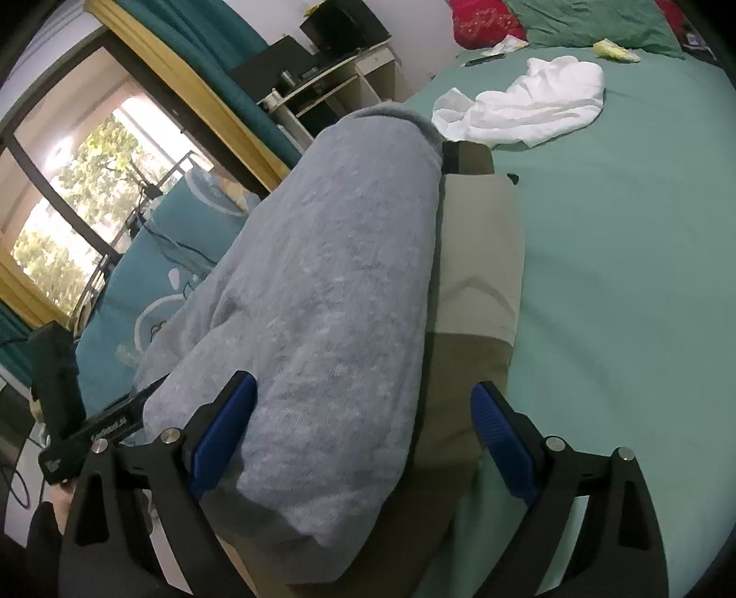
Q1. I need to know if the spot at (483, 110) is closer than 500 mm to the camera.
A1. Yes

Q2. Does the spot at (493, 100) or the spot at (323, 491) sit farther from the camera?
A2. spot at (493, 100)

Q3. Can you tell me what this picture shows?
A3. A gripper with blue pads is positioned around a grey piece of fabric lying over brown and beige fabric at the edge of a green-covered bed, with a window and a desk in the background.

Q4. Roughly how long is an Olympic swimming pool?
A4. An Olympic swimming pool is 50 metres long.

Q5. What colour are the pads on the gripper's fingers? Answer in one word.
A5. Blue

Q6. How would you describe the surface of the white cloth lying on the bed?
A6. Crumpled and wrinkled

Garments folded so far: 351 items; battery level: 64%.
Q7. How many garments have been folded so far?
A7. So far, 351 garments have been folded.

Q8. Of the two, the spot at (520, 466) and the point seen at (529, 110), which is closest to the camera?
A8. spot at (520, 466)

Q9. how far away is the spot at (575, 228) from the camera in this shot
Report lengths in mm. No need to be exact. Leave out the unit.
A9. 154

